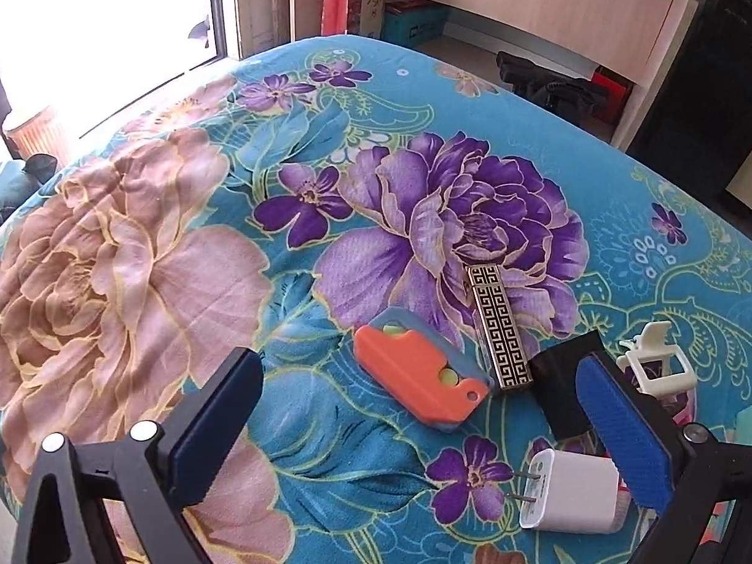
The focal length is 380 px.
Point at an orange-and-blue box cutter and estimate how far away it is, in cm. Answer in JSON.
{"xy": [419, 381], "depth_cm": 16.9}
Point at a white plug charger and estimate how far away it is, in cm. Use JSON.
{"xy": [572, 491], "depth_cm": 13.8}
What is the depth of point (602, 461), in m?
0.150
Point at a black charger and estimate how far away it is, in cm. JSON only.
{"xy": [564, 375], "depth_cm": 17.6}
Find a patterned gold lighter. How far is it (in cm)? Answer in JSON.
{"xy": [499, 327], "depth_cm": 20.4}
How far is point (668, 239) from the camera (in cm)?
28.1
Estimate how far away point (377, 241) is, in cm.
24.4
